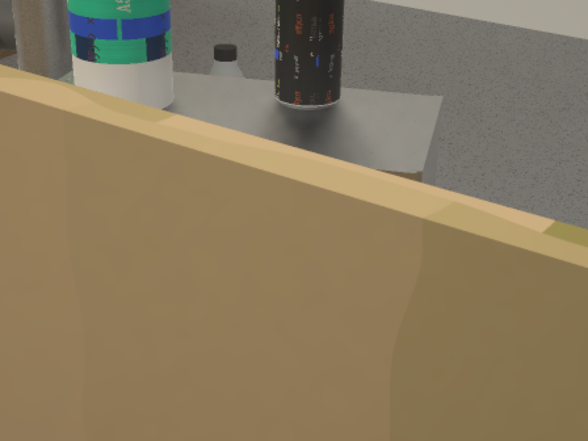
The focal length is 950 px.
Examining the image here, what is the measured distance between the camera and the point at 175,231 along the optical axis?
0.981 ft

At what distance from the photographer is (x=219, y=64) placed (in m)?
1.23

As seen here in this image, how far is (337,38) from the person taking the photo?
727mm

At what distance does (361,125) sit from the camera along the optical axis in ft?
2.35

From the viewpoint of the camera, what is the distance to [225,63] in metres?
1.23

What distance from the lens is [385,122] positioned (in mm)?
722

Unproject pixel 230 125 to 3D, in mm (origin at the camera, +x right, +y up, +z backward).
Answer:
(-47, 71, -709)

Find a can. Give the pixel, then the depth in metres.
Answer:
(309, 16), 0.707 metres

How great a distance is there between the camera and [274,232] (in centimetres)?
27.4

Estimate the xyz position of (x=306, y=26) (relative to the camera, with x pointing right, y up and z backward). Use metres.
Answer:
(0.009, 0.146, -0.711)

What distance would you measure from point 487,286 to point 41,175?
0.548ft

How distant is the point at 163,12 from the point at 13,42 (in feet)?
2.00

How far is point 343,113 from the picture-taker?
0.74 meters
